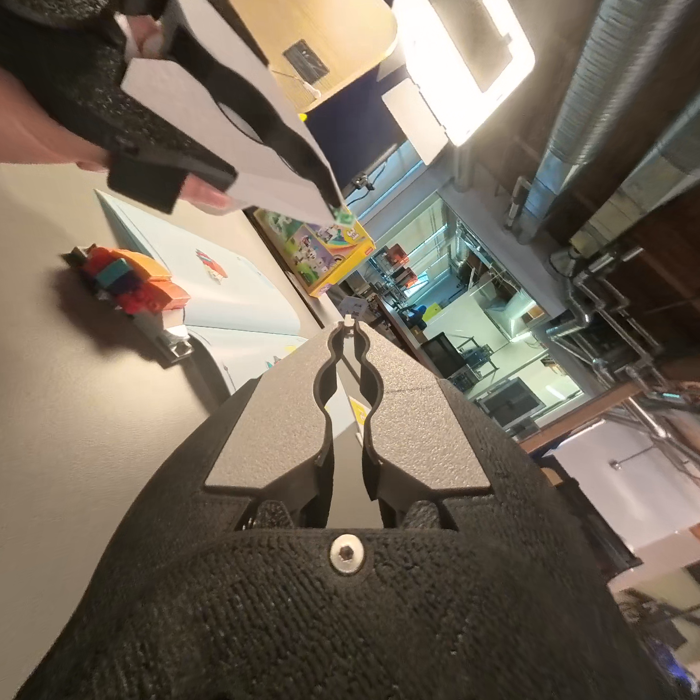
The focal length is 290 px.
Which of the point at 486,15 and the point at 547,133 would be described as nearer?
the point at 486,15

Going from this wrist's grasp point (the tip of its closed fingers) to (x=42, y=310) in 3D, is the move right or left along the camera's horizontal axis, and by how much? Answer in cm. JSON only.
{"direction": "left", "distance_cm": 13.6}

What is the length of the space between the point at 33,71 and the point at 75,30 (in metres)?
0.021

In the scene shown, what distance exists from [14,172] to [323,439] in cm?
23.9

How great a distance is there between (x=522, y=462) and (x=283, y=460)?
0.057m

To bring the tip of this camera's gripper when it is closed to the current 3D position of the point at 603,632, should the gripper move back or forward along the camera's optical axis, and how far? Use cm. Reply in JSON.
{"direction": "back", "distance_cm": 10.9}

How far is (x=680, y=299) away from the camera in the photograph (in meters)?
3.401

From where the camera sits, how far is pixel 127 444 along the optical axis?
0.409 feet

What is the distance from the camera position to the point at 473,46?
420 mm

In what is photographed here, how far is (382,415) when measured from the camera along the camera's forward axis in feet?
0.271

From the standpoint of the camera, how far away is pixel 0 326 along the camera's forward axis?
114 mm

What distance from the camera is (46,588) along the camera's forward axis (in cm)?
8.3

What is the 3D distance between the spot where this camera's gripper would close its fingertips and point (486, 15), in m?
0.567

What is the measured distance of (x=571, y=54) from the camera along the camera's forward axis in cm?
249.8

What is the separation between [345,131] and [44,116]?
2180 mm

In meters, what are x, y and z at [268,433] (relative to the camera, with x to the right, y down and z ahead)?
(-0.022, 0.022, 0.077)

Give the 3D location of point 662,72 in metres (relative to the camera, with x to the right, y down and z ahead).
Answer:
(2.374, -2.105, 2.230)

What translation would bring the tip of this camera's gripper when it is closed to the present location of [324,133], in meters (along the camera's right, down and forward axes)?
(-0.159, -1.344, 1.693)

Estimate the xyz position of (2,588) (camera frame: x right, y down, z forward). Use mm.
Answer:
(-91, 63, 77)

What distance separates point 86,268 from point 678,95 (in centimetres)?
387.2

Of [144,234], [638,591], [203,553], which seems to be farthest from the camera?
[638,591]

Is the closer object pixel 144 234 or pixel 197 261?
pixel 144 234

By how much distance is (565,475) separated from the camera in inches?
80.43

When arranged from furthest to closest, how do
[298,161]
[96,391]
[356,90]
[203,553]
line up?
[356,90] → [298,161] → [96,391] → [203,553]

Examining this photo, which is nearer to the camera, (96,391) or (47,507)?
(47,507)

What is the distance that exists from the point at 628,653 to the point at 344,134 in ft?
7.548

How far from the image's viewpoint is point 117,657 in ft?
0.131
